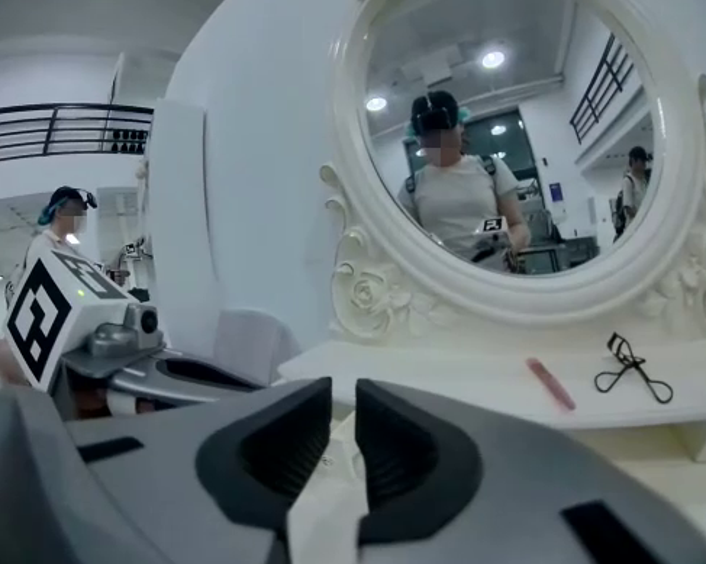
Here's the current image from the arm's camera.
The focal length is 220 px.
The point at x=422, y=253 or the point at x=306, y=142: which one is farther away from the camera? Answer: point at x=306, y=142
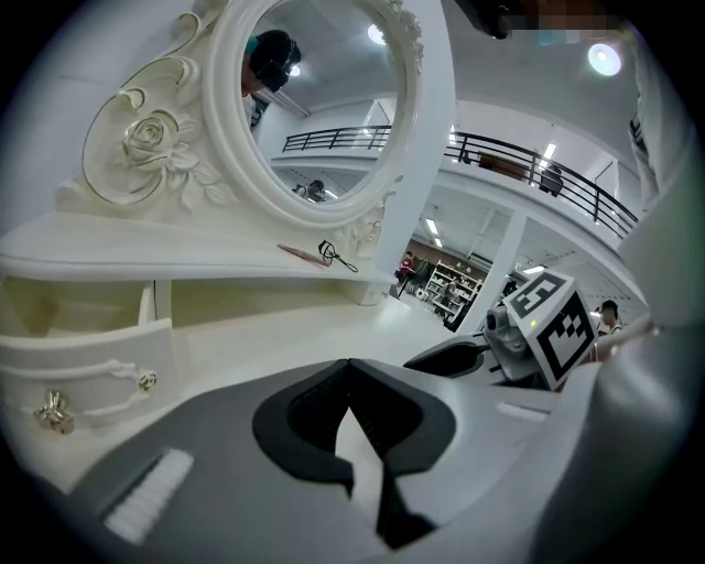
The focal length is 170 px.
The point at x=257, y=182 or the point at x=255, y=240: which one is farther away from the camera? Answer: point at x=255, y=240
